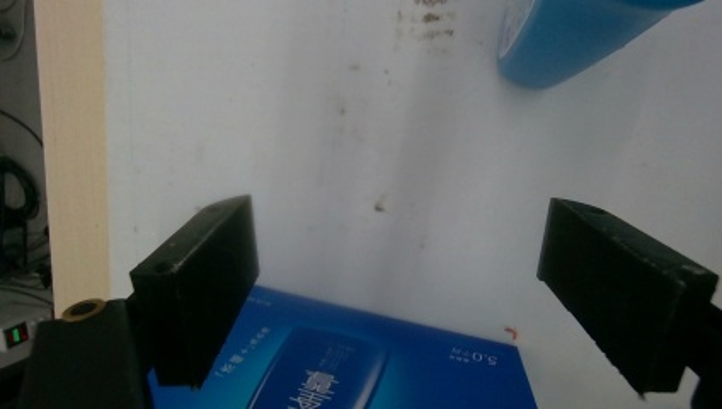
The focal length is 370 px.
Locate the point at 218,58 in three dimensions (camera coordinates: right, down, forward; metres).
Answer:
(-0.111, -0.113, 0.285)

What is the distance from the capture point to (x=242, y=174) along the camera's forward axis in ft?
0.98

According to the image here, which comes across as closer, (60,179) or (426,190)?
(426,190)

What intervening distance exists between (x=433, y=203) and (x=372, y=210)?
0.05 metres

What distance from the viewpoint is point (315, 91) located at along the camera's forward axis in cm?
27.4

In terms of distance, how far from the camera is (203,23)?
0.28 metres

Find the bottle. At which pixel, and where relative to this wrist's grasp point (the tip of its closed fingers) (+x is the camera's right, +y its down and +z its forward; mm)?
(571, 40), offset (69, -69, 23)

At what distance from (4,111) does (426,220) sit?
6.460 feet

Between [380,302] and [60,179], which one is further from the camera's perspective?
[60,179]

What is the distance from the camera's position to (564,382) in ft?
0.90

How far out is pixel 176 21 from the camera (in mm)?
287

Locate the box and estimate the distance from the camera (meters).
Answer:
[349,362], 0.226 meters

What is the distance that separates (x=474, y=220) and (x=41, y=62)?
388mm

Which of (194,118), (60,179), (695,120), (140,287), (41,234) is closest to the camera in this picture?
(140,287)

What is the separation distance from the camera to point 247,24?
0.28 m

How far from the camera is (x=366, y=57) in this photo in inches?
10.30

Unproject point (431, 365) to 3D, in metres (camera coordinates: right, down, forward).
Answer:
(0.045, 0.102, 0.234)

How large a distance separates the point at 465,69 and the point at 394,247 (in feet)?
0.45

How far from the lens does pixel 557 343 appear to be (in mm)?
270
